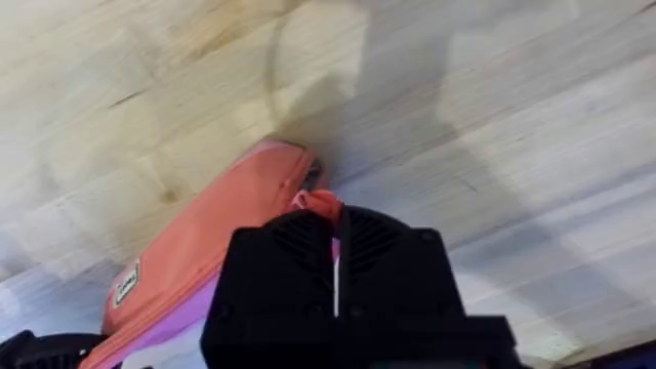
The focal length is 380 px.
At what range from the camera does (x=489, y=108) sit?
0.936 feet

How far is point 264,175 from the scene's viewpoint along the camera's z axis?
0.238 metres

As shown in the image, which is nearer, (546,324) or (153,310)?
(153,310)

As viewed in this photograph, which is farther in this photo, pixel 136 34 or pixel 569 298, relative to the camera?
pixel 569 298

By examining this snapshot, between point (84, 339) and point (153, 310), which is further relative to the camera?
point (84, 339)

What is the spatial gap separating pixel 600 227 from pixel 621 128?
8.2 cm

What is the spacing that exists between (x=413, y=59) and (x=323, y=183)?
4.65 inches

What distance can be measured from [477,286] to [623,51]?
21.3 centimetres

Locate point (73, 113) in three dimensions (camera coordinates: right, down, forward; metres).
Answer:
(-0.209, -0.053, 0.302)

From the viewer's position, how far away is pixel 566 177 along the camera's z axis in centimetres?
29.8

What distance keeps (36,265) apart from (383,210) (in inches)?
12.68

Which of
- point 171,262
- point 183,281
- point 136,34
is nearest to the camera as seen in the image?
point 183,281

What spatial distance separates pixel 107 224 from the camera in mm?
329

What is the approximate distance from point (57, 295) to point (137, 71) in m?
0.231

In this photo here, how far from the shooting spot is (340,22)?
0.897 feet

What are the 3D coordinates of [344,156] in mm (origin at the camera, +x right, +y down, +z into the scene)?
(10, -18, 301)

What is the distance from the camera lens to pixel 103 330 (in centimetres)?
28.9

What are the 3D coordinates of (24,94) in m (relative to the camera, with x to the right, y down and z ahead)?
(-0.247, -0.068, 0.300)

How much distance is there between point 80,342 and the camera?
0.859ft

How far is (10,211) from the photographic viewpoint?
1.084 ft

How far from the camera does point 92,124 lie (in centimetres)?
30.4

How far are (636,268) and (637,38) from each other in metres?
0.188

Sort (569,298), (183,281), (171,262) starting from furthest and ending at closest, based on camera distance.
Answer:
(569,298), (171,262), (183,281)
